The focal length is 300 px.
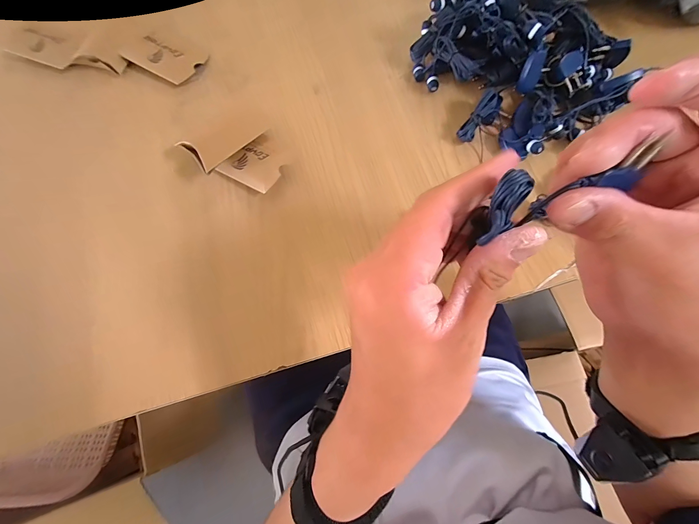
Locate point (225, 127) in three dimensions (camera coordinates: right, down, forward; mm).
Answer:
(-122, -133, 299)

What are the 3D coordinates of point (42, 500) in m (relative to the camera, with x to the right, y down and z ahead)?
(-0.618, 0.479, 0.609)

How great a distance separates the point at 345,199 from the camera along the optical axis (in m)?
0.296

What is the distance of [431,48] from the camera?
0.315 meters

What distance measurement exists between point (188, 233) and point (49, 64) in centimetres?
26.6

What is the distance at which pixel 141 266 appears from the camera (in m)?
0.283

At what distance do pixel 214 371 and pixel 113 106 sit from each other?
30.2cm

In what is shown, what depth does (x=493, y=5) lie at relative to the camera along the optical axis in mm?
281

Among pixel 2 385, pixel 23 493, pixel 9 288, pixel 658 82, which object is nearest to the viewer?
pixel 658 82

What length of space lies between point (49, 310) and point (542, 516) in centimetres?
48.5

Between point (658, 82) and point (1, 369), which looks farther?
point (1, 369)

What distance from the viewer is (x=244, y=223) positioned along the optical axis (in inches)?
11.61

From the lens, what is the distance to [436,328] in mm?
130

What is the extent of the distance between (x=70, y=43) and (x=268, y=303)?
1.245 ft

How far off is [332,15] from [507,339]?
1.716 ft

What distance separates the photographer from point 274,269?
280 mm

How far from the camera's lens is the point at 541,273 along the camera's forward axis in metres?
0.269

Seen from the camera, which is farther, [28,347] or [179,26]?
[179,26]

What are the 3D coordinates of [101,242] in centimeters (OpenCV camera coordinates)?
(-23.6, -1.8, 28.8)

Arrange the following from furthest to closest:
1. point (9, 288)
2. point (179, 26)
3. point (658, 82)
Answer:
point (179, 26), point (9, 288), point (658, 82)

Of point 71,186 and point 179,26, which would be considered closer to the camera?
point 71,186

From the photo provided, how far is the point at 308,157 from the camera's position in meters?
0.307

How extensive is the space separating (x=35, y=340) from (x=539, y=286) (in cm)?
44.8
